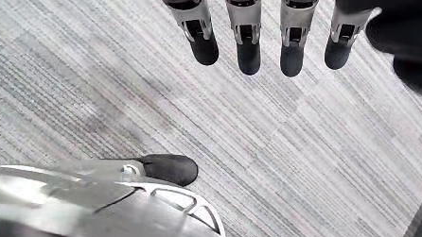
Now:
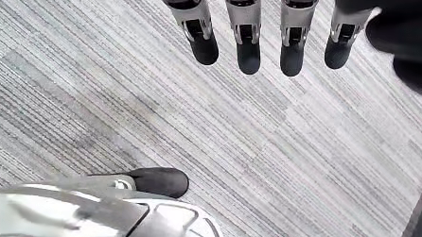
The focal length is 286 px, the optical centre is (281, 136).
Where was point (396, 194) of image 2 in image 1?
[404, 189]
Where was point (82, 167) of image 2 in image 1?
[94, 151]
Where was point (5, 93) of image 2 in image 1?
[19, 75]
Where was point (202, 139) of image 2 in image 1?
[212, 127]
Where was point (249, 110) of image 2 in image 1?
[260, 100]
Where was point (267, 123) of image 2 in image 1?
[277, 113]
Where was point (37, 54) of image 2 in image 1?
[50, 36]
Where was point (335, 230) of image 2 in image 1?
[340, 223]
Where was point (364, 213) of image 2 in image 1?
[370, 207]
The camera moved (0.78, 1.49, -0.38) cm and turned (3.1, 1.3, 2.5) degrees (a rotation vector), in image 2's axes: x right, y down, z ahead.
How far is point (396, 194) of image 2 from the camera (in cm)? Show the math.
Same point in image 1: (404, 189)
Lens distortion: small
Corrected for the turn = (404, 189) rotated by (-3.1, -1.3, -2.5) degrees = (400, 199)
Shift in y = 199 - 194 = 5 px, too small to triangulate
Depth ≈ 78.4 cm
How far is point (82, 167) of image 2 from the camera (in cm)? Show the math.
Same point in image 1: (94, 151)
Lens distortion: small
Corrected for the turn = (94, 151) rotated by (-3.1, -1.3, -2.5) degrees = (85, 175)
Shift in y = 175 - 167 = 8 px, too small to triangulate
Depth ≈ 51.8 cm
